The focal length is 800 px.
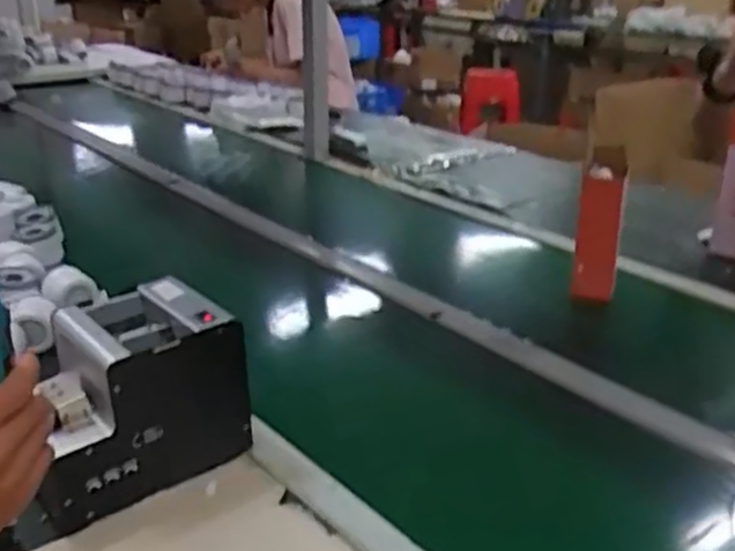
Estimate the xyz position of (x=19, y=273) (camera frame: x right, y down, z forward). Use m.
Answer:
(-0.413, -0.002, 0.947)

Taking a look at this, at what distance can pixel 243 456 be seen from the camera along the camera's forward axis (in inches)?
29.00

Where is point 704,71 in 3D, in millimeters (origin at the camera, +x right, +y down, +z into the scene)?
(559, -339, 1326)

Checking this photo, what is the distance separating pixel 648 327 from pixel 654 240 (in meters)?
0.205

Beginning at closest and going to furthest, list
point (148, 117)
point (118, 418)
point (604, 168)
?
point (118, 418) → point (604, 168) → point (148, 117)

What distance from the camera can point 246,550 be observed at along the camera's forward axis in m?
0.639

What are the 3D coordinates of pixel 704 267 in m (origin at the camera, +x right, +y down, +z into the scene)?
(0.524, -0.012, 1.240)

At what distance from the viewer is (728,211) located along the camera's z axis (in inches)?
46.68

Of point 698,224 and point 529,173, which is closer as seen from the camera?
point 698,224

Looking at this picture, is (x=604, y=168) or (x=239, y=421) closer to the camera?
(x=239, y=421)

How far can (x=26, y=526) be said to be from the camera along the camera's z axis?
0.665 metres

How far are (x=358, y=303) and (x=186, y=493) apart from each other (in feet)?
4.736

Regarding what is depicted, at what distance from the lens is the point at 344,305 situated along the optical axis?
2157 millimetres

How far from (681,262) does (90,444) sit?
99.0 cm

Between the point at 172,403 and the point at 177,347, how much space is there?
0.175ft

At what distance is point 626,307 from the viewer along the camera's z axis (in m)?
1.209

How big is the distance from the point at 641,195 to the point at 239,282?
2.566ft

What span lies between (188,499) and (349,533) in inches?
5.82

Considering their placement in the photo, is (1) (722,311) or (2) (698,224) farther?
(2) (698,224)

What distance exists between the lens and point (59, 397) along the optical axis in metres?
0.658

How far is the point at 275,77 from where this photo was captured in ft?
7.119

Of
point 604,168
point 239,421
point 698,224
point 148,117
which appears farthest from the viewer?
point 148,117

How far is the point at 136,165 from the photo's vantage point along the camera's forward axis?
1.578 meters
